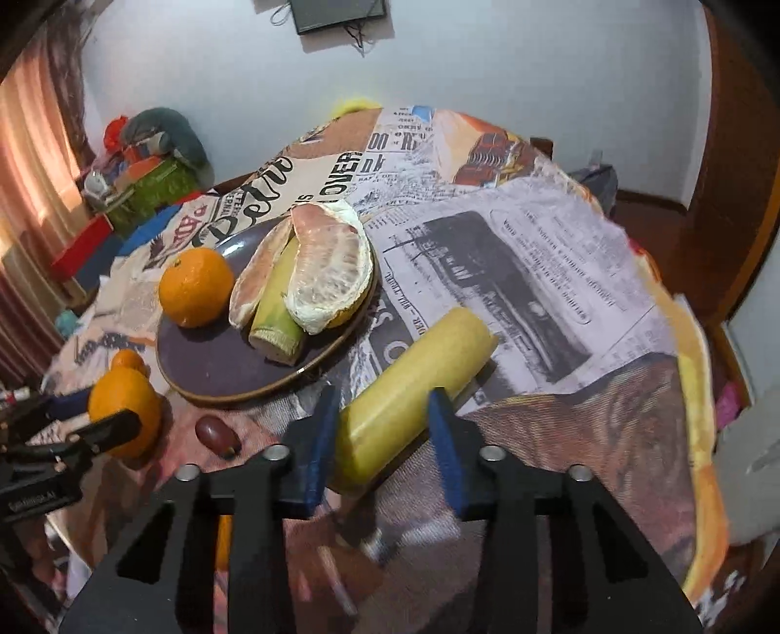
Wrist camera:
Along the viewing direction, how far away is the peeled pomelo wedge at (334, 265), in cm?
18.3

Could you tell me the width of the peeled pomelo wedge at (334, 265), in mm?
49

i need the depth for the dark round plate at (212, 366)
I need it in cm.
18.9

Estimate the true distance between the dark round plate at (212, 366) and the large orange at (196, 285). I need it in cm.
6.0

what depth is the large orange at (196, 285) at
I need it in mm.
186

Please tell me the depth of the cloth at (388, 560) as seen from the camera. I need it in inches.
4.0

